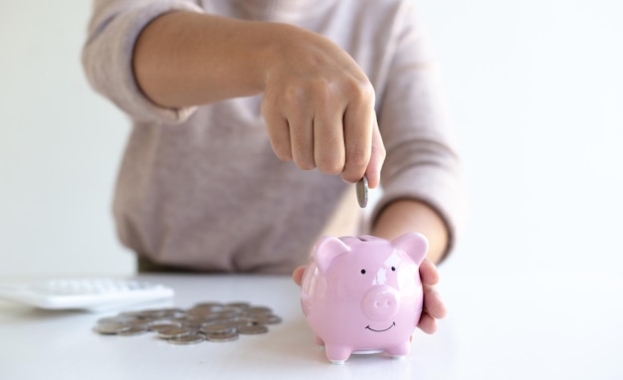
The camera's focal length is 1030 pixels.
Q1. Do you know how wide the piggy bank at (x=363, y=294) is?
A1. 9.6 cm

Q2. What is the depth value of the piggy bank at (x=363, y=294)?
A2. 78.7 cm

